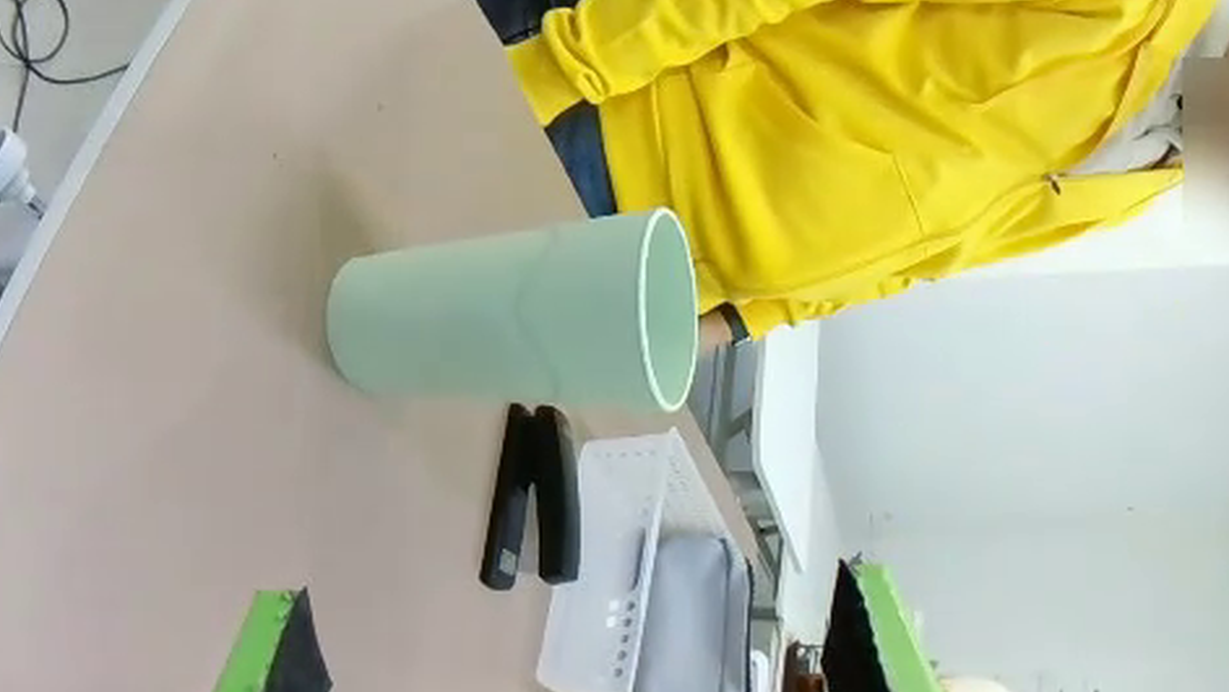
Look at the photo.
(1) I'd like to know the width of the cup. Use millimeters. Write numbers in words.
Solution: seventy-five millimetres
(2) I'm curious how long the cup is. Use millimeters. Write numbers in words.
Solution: one hundred seventy-six millimetres
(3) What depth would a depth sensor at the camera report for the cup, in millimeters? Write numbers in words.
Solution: three hundred eighty-nine millimetres
